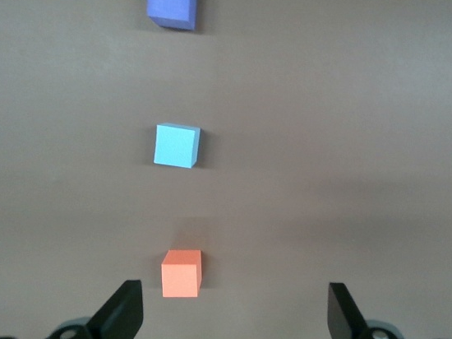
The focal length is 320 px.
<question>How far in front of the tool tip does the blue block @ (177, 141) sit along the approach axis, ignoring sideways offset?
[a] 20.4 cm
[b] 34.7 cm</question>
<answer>b</answer>
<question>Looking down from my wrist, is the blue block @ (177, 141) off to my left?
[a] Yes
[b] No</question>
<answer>a</answer>
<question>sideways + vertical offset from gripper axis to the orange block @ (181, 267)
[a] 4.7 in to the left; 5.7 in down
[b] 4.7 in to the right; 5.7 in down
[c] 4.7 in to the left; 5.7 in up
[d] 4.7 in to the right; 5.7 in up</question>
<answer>a</answer>
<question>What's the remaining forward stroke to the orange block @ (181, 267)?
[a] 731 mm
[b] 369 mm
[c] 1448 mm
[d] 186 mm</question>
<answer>b</answer>
